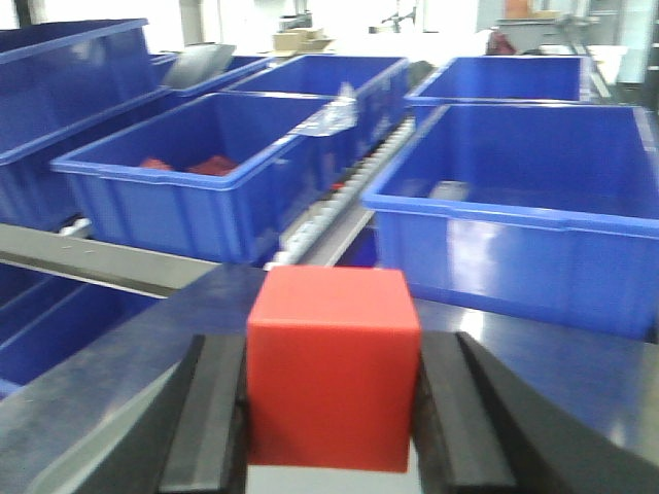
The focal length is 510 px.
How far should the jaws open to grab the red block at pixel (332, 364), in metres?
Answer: ~0.034 metres
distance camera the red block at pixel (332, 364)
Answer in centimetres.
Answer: ~10.1 centimetres
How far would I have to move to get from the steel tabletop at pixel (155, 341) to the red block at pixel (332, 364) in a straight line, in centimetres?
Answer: ~55.1 centimetres
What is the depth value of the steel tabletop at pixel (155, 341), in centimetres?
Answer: ~60.2 centimetres
